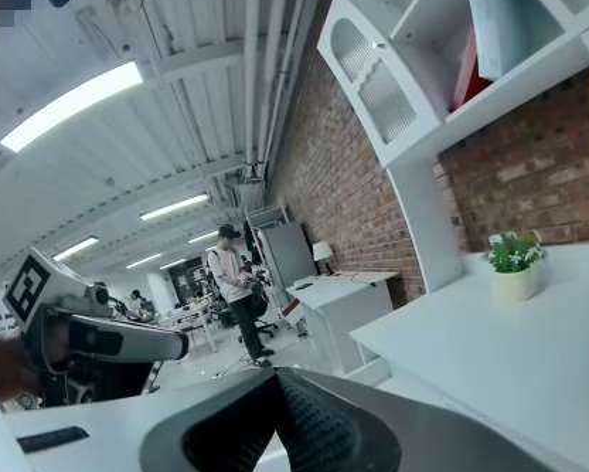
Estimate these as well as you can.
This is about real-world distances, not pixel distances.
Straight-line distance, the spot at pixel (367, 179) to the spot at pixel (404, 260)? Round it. 0.6 m
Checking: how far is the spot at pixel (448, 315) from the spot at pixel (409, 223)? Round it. 0.4 m
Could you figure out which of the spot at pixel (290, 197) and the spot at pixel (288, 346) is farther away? the spot at pixel (290, 197)
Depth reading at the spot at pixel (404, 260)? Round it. 1.3 m
